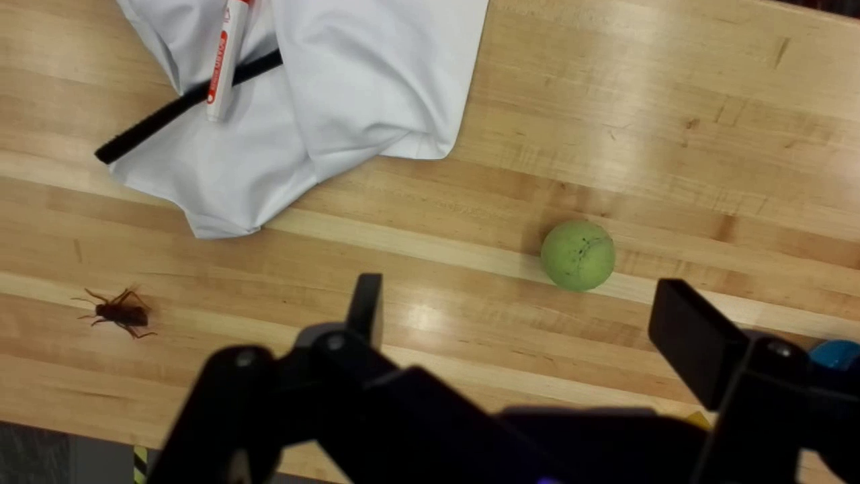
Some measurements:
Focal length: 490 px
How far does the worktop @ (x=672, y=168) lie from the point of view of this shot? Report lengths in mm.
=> 456 mm
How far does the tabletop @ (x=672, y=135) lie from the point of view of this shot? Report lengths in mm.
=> 446 mm
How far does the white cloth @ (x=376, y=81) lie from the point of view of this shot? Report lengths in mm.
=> 408 mm
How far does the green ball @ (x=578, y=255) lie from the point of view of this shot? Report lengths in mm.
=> 426 mm
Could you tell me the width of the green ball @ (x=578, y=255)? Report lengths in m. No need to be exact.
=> 0.06 m
